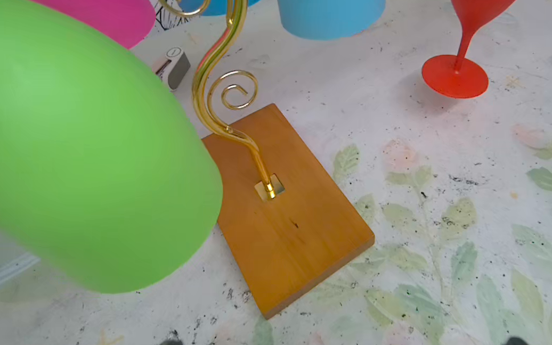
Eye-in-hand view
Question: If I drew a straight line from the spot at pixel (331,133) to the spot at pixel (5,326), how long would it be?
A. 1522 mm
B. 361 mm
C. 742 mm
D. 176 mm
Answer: B. 361 mm

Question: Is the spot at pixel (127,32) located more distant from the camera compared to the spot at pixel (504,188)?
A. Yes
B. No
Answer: B. No

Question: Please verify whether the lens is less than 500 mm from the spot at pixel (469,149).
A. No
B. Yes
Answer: B. Yes

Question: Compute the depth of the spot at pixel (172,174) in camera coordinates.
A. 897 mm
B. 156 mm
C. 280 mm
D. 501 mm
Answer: B. 156 mm

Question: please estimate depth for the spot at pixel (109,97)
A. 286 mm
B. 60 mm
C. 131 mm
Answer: C. 131 mm

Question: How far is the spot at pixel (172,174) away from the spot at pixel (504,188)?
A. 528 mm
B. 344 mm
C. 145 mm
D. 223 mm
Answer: B. 344 mm

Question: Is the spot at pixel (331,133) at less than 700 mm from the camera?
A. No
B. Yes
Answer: B. Yes

